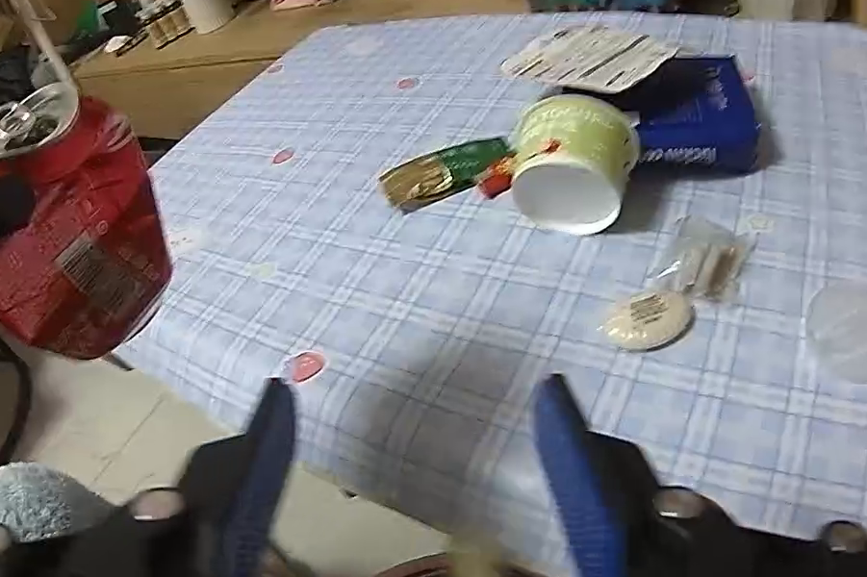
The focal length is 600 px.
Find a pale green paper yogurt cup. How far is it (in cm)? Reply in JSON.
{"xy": [573, 143], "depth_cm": 35.0}
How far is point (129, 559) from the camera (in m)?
0.063
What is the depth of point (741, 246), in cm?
34.3
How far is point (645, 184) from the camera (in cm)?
41.5
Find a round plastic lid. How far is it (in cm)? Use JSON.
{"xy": [856, 335], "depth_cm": 26.8}
